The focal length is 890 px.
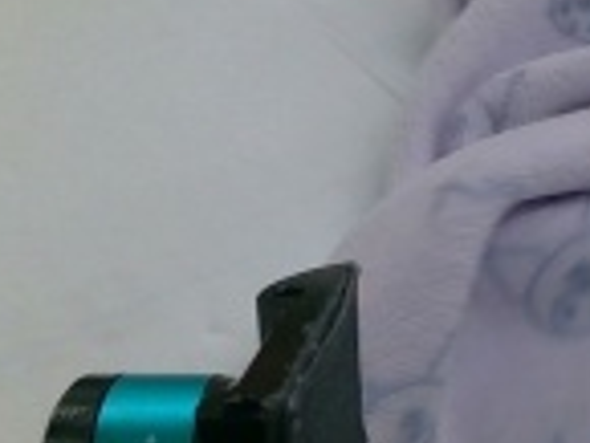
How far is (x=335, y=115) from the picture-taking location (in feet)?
0.767

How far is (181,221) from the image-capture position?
0.203 meters

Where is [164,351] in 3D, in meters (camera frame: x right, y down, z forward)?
(-0.024, 0.025, 0.176)

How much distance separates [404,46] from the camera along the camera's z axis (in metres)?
0.259

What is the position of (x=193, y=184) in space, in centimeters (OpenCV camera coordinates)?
(-2.2, -0.8, 21.2)

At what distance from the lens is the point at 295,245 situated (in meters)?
0.198

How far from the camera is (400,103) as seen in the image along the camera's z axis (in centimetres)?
23.8

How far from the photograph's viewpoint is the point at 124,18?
0.871 feet

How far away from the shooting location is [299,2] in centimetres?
27.6

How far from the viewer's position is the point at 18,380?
6.74 inches

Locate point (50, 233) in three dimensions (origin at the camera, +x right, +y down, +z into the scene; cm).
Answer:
(-5.0, 0.3, 20.0)

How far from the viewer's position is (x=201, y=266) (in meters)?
0.193

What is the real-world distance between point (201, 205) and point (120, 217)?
1.7 centimetres
